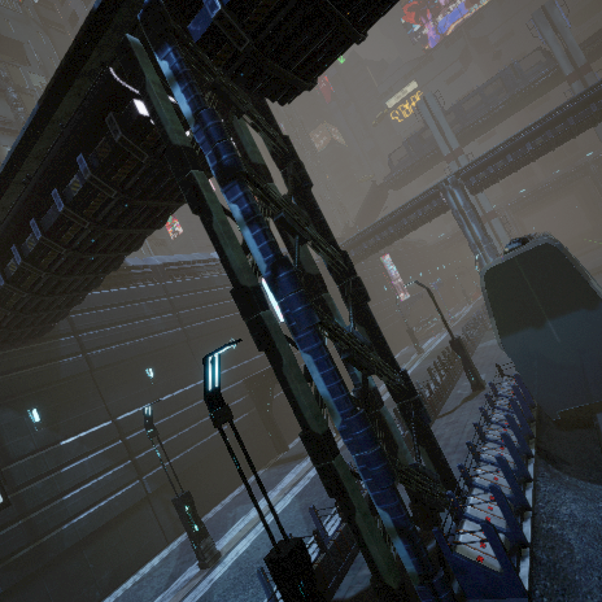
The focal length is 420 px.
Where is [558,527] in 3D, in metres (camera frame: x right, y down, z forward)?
(5.29, 4.69, 8.46)

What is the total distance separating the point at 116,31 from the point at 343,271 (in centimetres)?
648

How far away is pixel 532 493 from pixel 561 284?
5.87 m

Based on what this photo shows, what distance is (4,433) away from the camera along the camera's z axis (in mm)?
14295

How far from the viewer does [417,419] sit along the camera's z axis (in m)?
8.93

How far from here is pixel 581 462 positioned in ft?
36.4

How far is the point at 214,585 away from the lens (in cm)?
1147

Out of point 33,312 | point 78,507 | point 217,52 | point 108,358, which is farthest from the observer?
point 108,358

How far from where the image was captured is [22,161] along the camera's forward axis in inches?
393

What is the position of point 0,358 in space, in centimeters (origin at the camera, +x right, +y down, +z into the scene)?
(-1143, 223, 1516)

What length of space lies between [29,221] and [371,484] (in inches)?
423

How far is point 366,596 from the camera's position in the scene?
812cm

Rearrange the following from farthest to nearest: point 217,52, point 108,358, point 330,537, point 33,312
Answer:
point 108,358 → point 33,312 → point 330,537 → point 217,52

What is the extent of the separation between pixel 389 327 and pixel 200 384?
1149 inches

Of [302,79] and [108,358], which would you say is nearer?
[302,79]

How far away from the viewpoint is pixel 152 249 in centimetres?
4370

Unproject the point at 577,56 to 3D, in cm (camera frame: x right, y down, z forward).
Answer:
(2961, -2601, 4807)

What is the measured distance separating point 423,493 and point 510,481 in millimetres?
2304

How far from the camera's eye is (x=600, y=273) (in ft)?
140

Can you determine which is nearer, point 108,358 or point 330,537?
point 330,537

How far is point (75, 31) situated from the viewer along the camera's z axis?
159 ft

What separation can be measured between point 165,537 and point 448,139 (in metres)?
54.6

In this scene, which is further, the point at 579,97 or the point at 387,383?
the point at 579,97
